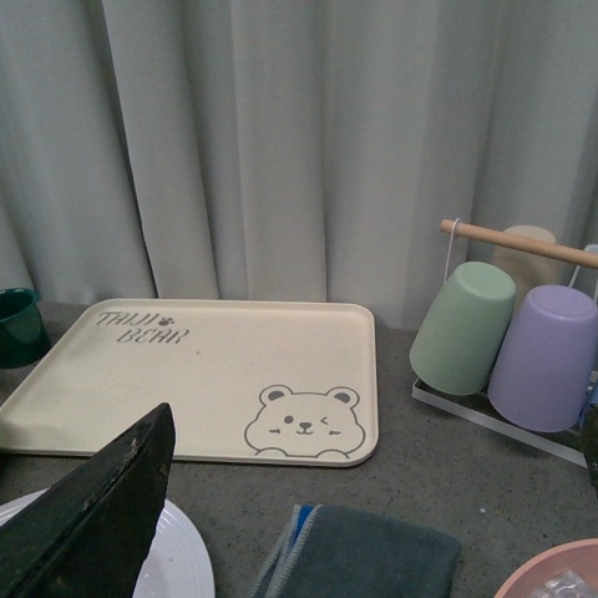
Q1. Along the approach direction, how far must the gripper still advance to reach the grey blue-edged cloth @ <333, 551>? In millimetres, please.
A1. 145mm

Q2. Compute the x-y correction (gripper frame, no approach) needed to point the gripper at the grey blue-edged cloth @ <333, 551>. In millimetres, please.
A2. 4mm to the left; 264mm down

